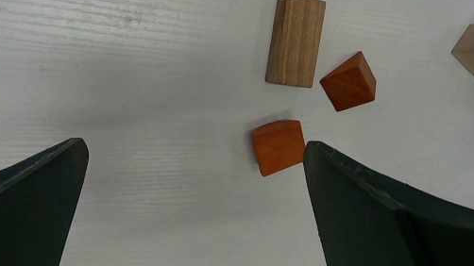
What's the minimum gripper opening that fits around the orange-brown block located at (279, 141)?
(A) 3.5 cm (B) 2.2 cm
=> A
